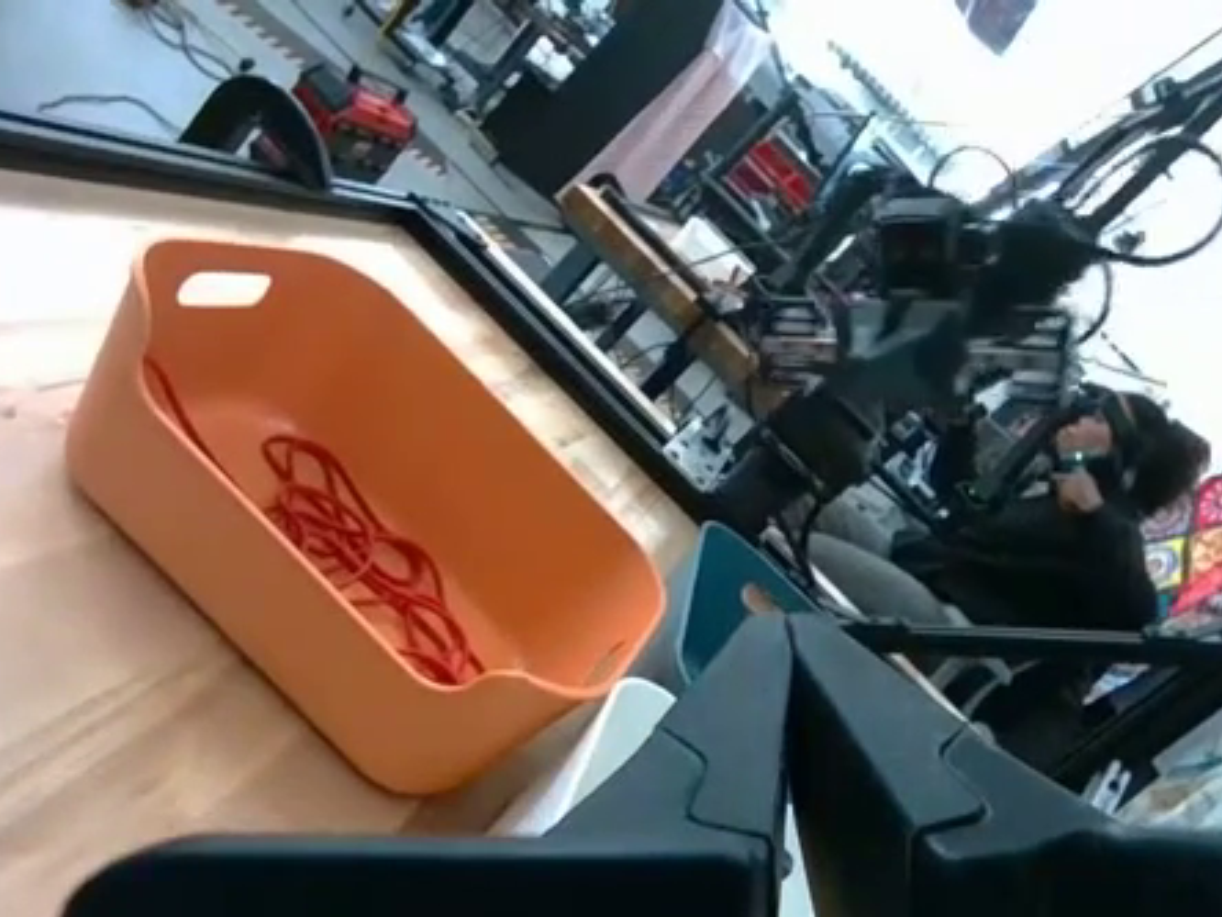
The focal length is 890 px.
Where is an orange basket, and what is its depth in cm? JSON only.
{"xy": [315, 362], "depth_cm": 38.7}
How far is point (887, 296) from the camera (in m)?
0.521
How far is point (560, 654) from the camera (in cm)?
39.7
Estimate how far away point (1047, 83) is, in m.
3.867
